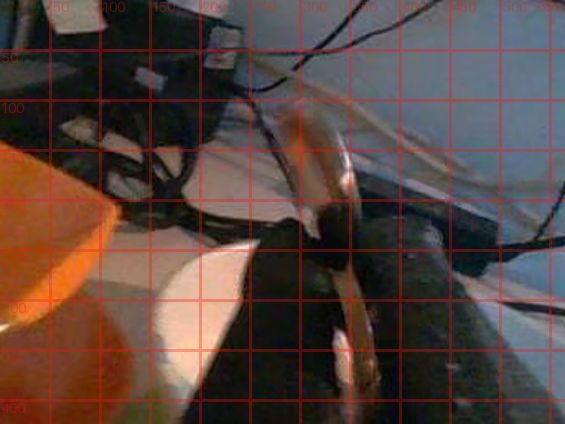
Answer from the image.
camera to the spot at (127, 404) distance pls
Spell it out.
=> Two hundred nineteen millimetres.
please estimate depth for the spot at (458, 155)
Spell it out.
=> Five hundred seven millimetres.
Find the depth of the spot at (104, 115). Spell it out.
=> Five hundred one millimetres.
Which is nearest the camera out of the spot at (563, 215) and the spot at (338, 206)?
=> The spot at (338, 206).
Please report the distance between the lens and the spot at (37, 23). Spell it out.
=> Five hundred seven millimetres.
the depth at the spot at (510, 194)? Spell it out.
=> Four hundred ninety-one millimetres.
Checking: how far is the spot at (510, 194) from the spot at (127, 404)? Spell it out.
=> Three hundred fifty-eight millimetres.
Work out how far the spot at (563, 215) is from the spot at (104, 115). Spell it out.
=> Three hundred forty-five millimetres.
